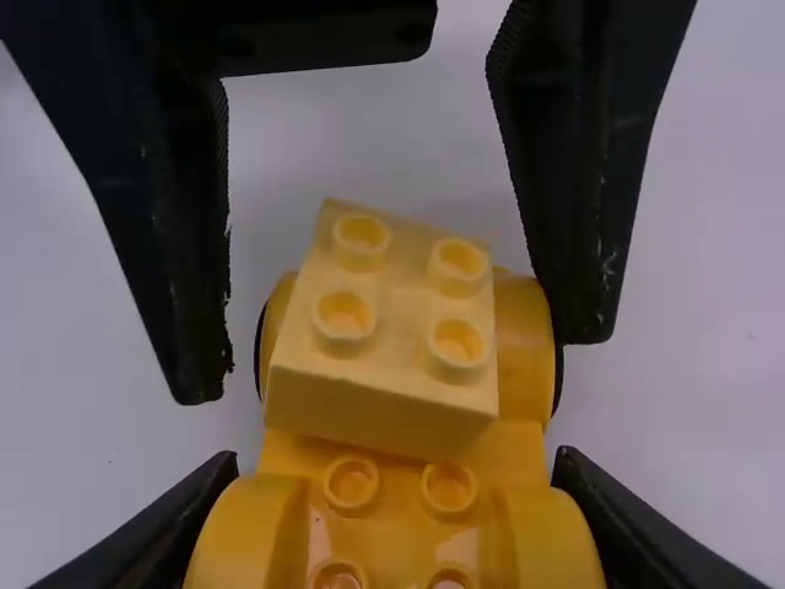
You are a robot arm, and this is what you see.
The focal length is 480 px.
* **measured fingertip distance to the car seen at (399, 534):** 0.022 metres
